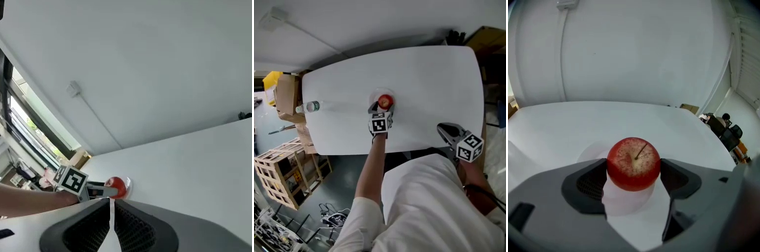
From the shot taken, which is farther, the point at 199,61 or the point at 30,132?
the point at 30,132

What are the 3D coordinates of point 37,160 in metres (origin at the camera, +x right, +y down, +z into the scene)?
(-2.873, 1.073, 2.781)

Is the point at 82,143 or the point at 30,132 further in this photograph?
the point at 30,132

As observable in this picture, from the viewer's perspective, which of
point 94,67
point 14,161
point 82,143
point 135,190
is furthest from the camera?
point 14,161

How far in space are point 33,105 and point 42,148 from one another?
110.2 centimetres

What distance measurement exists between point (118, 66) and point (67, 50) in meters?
0.332

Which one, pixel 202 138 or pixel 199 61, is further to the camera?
pixel 199 61

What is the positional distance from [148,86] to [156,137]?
0.292 m

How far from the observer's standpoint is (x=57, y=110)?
2.598 feet

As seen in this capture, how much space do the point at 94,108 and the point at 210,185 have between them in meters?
0.680

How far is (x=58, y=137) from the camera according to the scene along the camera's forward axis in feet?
5.060

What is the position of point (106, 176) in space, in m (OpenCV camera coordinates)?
(-0.095, 0.255, 0.510)

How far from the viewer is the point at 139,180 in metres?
0.370

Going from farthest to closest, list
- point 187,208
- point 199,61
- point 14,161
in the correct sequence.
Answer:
point 14,161, point 199,61, point 187,208

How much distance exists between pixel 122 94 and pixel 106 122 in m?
0.222

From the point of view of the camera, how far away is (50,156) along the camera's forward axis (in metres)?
2.029

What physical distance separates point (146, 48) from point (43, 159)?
316.4 centimetres

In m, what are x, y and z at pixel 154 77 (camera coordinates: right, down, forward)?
(0.132, -0.221, 0.491)

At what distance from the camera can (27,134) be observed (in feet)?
6.186

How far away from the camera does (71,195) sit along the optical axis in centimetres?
23.2

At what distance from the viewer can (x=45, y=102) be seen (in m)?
0.777

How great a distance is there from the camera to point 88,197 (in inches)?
9.66

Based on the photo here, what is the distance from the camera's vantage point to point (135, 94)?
1.845 ft
